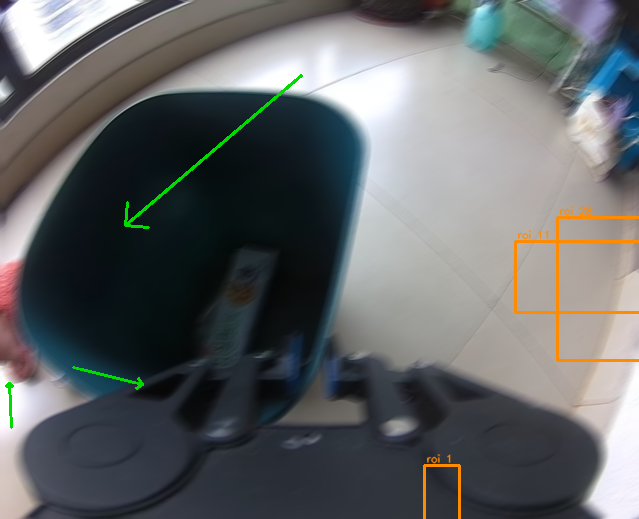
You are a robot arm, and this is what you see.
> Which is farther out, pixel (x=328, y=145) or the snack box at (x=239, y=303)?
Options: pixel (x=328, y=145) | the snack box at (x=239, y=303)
the snack box at (x=239, y=303)
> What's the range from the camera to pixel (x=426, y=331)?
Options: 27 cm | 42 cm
42 cm
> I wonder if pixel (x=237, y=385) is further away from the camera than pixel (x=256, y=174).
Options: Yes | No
No
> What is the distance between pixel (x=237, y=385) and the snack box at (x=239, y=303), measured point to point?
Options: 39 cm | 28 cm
28 cm
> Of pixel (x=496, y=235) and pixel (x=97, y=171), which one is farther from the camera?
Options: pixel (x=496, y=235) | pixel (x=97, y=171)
pixel (x=496, y=235)
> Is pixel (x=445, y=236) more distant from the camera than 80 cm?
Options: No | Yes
No
